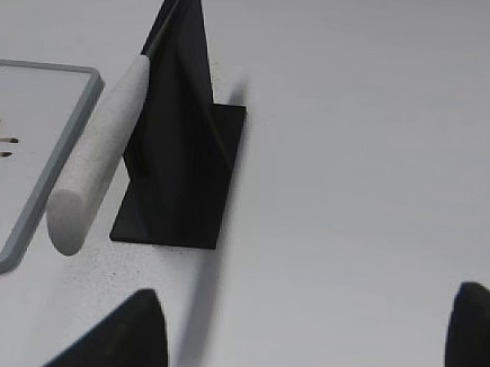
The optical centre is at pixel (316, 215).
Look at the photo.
(1) Estimate the offset from the camera to the handle in millimetres, expressed along x right, y down, z forward.
Solution: [-104, -31, 269]
